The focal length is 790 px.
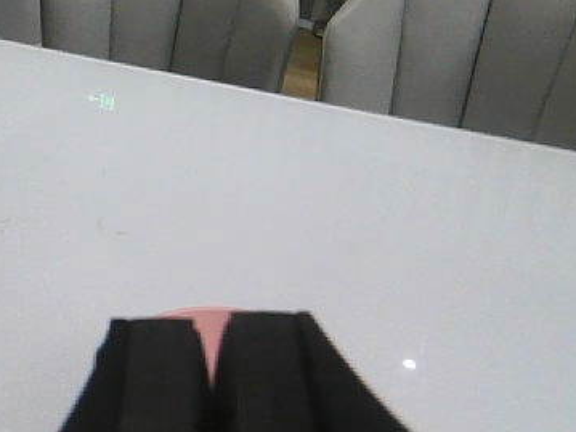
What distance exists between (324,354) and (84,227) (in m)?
0.54

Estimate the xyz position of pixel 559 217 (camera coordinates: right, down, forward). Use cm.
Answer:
(24.2, 0.0, 75.5)

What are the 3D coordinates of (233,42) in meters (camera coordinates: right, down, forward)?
(-0.095, -0.306, 1.380)

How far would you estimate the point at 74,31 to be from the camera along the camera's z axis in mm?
1391

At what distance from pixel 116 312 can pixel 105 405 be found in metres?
0.45

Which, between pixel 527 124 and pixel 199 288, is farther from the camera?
pixel 527 124

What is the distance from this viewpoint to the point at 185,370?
0.10 meters

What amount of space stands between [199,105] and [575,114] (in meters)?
0.64

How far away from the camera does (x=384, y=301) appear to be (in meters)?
0.59

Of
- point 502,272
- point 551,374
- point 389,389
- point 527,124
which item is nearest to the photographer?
point 389,389

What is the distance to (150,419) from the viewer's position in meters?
0.09

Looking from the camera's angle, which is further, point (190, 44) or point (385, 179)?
point (190, 44)

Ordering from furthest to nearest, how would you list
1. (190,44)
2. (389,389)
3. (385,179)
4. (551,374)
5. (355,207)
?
(190,44) → (385,179) → (355,207) → (551,374) → (389,389)

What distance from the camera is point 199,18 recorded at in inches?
55.91

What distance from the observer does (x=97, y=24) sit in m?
1.41

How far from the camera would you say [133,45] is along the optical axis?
56.99 inches

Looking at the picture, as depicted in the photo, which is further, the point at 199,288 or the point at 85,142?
the point at 85,142

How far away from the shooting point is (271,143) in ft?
2.69

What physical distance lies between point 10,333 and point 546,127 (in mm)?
1001

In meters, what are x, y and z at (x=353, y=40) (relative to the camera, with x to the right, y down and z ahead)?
(0.105, -0.279, 1.268)

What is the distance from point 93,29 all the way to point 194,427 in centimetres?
141.6

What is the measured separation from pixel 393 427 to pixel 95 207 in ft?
1.93

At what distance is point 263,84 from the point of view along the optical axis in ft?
4.37
